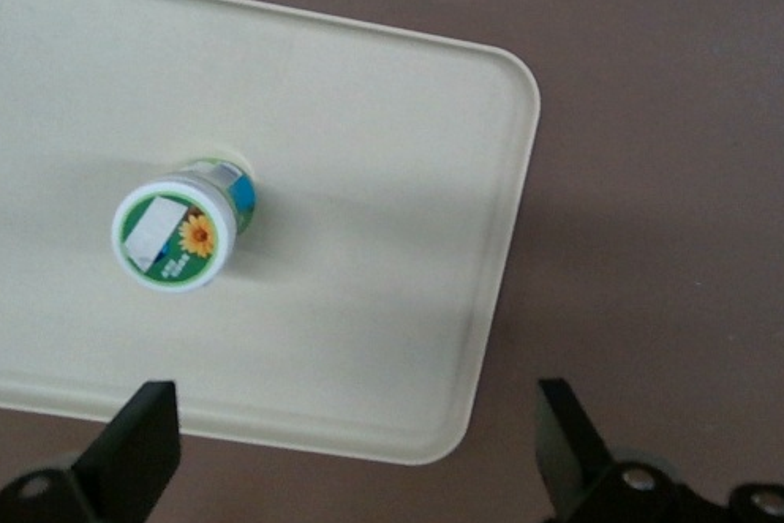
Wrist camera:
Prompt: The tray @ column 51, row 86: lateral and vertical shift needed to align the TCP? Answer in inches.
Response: 7.5 in to the left / 3.1 in up.

